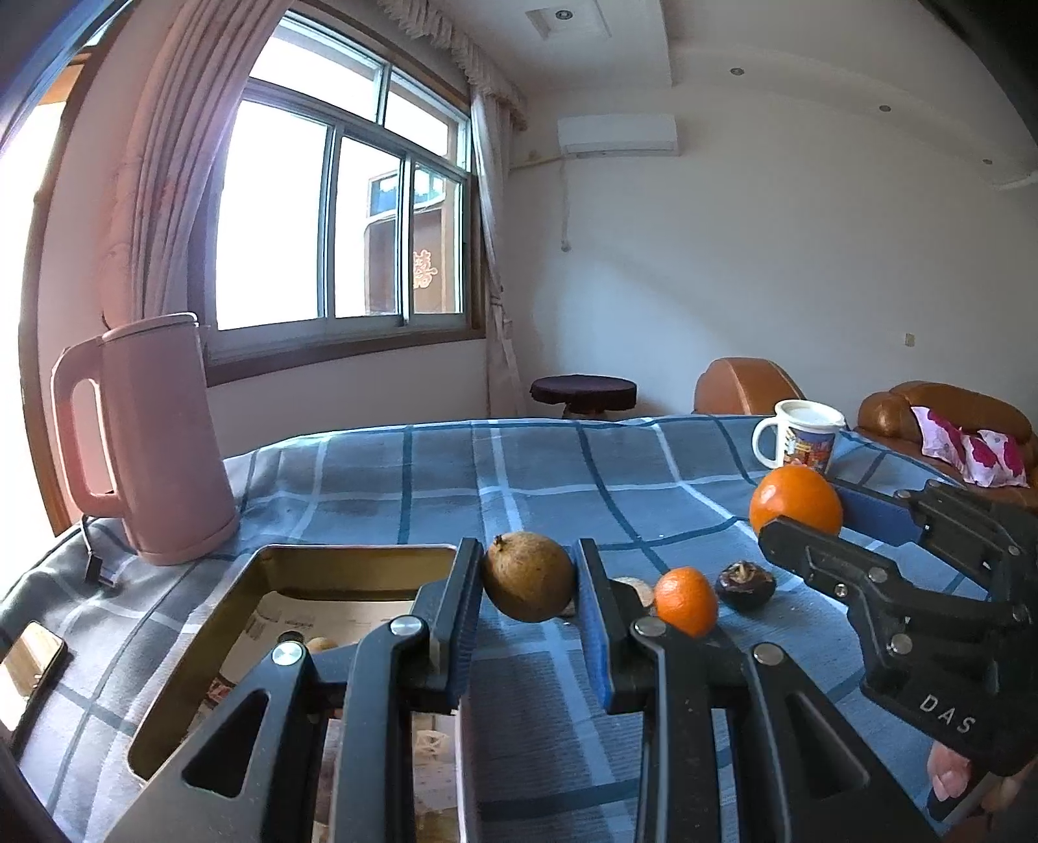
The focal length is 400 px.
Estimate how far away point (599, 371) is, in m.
2.636
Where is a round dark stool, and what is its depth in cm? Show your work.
Location: (583, 391)
Edge pixels: (531, 396), (637, 396)
Size in the image = 637 - 531 = 106 px
Physical size ~ 59.7 cm
Depth = focal length * physical size / size in the image = 400 * 59.7 / 106 = 225.3 cm
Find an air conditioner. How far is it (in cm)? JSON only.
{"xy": [617, 135], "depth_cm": 191.9}
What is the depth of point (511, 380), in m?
2.559
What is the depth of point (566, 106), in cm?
205.6
